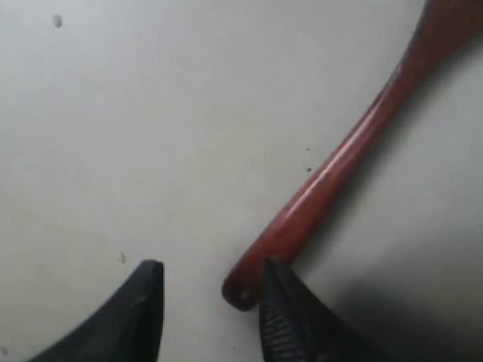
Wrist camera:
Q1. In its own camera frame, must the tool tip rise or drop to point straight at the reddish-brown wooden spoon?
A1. up

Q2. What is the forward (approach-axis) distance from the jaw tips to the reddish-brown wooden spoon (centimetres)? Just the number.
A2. 2.8

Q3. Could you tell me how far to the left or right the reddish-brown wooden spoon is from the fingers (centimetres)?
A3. 7.0 right

